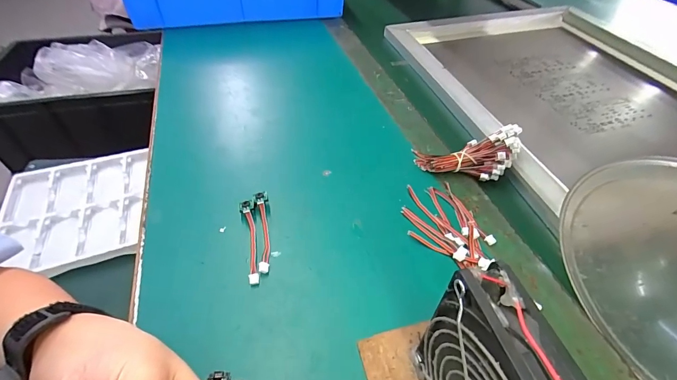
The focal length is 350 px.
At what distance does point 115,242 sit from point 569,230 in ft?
2.259

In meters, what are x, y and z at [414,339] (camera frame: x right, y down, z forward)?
(0.058, 0.114, 0.263)

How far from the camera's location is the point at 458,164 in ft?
1.264

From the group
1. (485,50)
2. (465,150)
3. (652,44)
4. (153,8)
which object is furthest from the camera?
(652,44)

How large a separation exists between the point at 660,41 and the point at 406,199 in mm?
1332

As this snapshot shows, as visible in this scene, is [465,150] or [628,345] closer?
[628,345]

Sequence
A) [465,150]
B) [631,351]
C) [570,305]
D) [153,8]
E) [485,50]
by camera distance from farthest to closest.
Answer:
1. [485,50]
2. [153,8]
3. [465,150]
4. [570,305]
5. [631,351]

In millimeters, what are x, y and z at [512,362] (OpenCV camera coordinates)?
(70, 70, 139)

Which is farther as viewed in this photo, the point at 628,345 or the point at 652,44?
the point at 652,44

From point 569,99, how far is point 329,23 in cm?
46.4

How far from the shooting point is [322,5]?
71.8 centimetres

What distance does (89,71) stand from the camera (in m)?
0.965

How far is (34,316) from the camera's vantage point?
226 mm

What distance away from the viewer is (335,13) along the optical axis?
2.466ft

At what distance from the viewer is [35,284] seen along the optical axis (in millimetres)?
293

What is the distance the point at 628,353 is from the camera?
25.5cm

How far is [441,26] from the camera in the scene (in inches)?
26.56

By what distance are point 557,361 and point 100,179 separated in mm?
872

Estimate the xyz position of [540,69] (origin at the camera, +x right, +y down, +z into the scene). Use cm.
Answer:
(34.5, -20.5, 58.9)

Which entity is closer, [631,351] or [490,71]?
[631,351]

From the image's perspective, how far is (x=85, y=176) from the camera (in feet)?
2.483

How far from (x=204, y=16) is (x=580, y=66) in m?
0.697

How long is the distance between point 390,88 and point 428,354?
16.08 inches
